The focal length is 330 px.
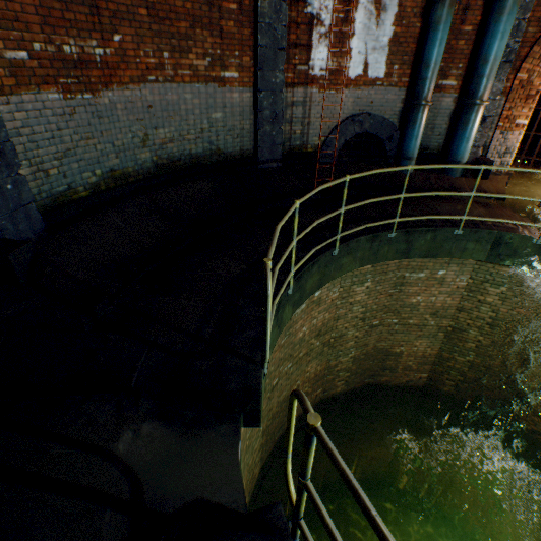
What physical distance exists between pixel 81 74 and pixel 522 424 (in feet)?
38.6

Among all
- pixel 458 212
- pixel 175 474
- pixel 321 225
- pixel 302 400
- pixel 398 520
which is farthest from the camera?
pixel 398 520

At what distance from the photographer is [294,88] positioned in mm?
7497

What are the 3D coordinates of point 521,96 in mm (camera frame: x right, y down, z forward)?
(6066, -4201, 7683)

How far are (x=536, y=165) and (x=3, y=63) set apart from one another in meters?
15.5

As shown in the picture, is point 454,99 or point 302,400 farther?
point 454,99

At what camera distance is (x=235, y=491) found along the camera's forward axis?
277 centimetres

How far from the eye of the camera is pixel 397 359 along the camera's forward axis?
872 centimetres

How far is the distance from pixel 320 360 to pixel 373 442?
5.24m

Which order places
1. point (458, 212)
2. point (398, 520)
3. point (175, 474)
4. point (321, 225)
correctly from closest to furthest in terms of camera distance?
point (175, 474) → point (321, 225) → point (458, 212) → point (398, 520)

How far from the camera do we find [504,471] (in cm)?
893

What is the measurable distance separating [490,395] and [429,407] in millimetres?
1708

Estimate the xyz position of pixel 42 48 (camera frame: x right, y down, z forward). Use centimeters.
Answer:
(-286, -279, 415)

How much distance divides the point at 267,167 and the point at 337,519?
12077 millimetres

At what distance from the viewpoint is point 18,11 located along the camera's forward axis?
12.6 ft

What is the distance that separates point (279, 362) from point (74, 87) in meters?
5.46

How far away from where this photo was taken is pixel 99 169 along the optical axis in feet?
17.4

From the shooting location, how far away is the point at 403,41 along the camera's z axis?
24.8ft

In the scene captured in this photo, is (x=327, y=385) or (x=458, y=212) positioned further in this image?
(x=327, y=385)

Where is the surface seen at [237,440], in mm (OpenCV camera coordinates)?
(-310, 1641, 3148)

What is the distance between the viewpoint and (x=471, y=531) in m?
10.6

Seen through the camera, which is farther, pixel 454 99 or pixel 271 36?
pixel 454 99

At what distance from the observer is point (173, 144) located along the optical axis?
636 cm
